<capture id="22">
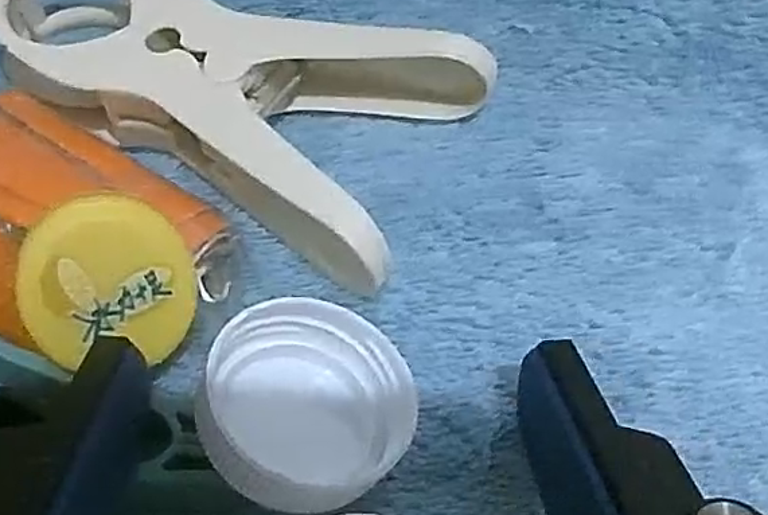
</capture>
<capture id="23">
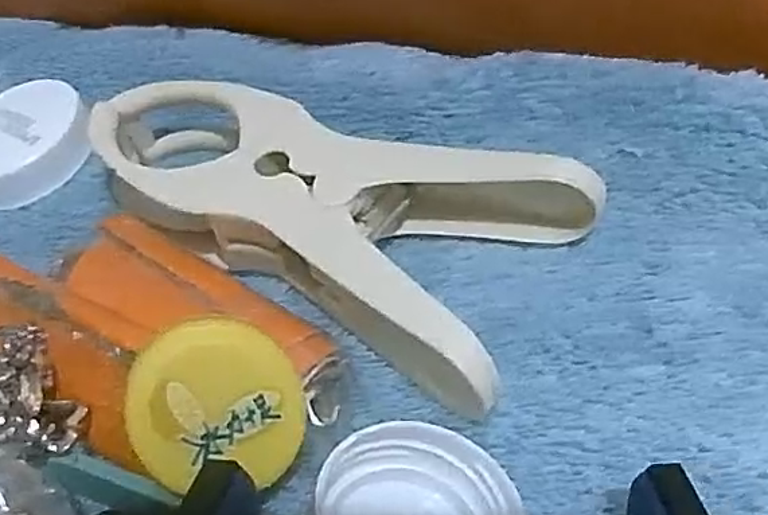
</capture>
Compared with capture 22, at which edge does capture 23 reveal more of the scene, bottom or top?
top
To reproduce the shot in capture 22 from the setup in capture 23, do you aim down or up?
down
